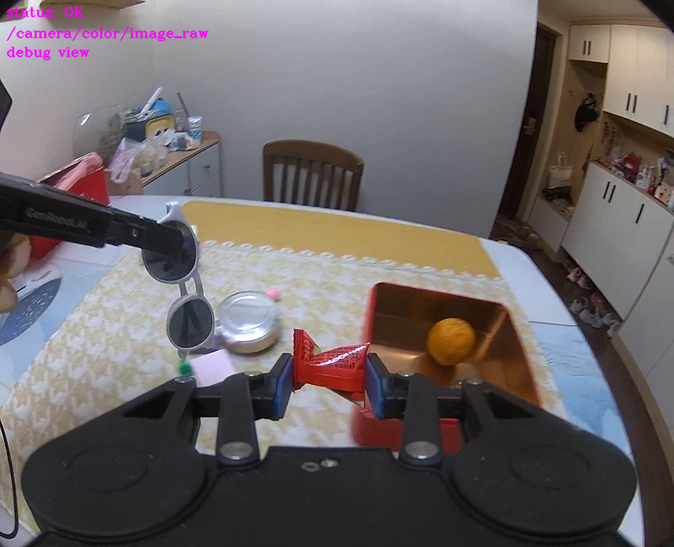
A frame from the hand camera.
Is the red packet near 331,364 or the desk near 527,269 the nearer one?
the red packet

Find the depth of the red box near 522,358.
298 millimetres

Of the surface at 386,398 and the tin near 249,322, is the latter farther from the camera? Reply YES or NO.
YES

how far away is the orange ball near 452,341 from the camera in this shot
318 millimetres

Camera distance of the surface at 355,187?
1117 millimetres

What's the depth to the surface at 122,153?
675 millimetres

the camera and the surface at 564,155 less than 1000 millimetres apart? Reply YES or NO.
NO

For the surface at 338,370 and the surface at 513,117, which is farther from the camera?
the surface at 513,117

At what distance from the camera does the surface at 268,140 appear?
1207 millimetres

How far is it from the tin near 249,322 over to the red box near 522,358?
312 millimetres

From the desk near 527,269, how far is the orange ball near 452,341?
396 millimetres

